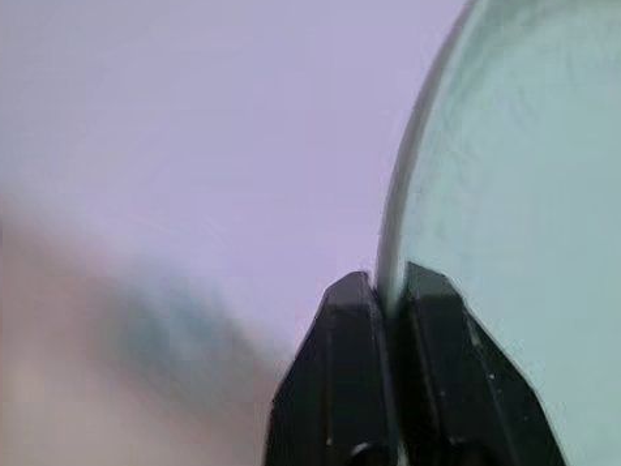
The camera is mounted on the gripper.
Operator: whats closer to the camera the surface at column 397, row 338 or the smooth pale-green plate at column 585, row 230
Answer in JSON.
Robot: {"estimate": "surface at column 397, row 338"}
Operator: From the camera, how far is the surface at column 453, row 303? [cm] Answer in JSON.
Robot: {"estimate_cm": 7.6}
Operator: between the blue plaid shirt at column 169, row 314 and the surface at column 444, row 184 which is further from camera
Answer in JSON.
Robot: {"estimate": null}
